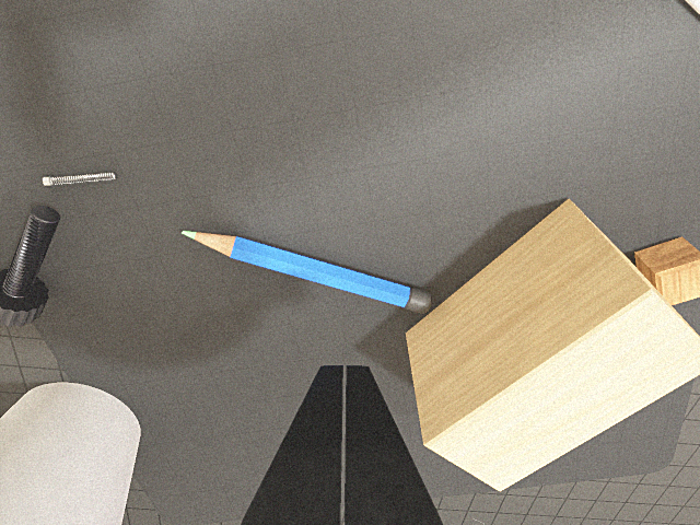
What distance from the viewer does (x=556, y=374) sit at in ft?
0.53

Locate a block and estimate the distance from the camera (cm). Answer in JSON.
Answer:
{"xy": [545, 351], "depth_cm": 16.2}

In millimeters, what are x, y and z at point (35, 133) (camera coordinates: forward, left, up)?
(182, 115, 47)

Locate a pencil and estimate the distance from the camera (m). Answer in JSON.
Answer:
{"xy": [316, 270], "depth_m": 0.204}

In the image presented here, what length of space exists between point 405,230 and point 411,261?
0.02 metres

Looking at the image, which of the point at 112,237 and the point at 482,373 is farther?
the point at 112,237

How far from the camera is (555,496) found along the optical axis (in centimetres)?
30.5

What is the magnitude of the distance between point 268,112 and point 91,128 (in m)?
0.07

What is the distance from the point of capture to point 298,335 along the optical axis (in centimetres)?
23.4

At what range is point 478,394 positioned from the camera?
0.17 meters

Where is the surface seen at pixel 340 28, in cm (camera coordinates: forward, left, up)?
(16.5, 0.3, 7.7)

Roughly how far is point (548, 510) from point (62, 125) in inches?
13.20

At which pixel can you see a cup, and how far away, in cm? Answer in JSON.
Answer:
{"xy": [67, 457], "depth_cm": 21.3}

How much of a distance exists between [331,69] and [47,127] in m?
0.11

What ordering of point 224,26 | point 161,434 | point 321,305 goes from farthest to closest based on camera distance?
point 161,434, point 321,305, point 224,26

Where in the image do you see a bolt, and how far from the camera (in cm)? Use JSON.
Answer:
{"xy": [78, 178], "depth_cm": 18.8}

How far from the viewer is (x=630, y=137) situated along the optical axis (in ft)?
0.61

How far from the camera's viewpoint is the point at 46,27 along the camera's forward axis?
0.16 meters

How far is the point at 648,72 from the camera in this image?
17.3cm

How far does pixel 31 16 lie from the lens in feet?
0.53
